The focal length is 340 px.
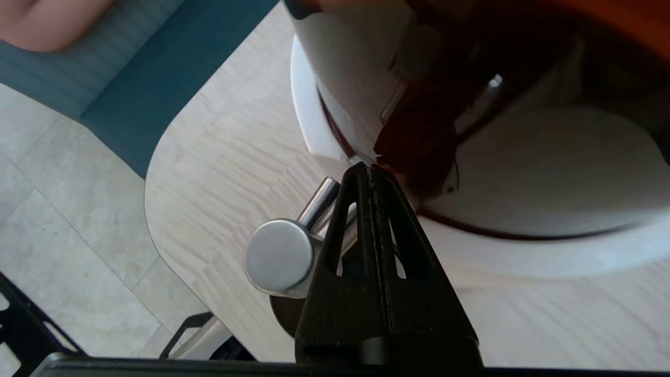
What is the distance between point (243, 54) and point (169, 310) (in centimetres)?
104.8

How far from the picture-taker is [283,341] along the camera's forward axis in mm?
355

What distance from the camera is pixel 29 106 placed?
5.588ft

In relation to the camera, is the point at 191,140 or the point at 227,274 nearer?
the point at 227,274

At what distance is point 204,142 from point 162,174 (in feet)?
0.24

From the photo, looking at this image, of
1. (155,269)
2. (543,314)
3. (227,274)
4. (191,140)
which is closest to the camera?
(543,314)

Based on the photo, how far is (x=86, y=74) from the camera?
0.91 metres

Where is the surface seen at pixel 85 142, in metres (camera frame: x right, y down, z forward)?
(-1.151, -0.211, 1.543)

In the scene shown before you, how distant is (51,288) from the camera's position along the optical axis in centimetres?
135.4

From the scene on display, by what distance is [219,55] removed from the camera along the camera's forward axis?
35.92 inches

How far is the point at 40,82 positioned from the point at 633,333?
1219mm

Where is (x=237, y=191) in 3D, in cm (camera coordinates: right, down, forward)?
(-12.3, 0.4, 42.1)

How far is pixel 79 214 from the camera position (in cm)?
142.7

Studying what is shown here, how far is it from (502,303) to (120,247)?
1.43 m

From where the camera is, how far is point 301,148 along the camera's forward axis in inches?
16.47

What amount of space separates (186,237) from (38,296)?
143.3 cm

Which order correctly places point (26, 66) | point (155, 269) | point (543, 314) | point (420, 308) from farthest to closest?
point (155, 269) > point (26, 66) > point (543, 314) > point (420, 308)

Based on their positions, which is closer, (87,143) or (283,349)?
(283,349)

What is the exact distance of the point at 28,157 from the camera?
1600 mm

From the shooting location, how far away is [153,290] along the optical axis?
1.23 meters

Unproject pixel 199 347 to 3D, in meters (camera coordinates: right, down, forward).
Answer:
(-0.355, 0.413, 0.874)

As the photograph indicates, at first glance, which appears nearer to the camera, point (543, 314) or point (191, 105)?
point (543, 314)

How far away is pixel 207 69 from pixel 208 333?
27.60 inches
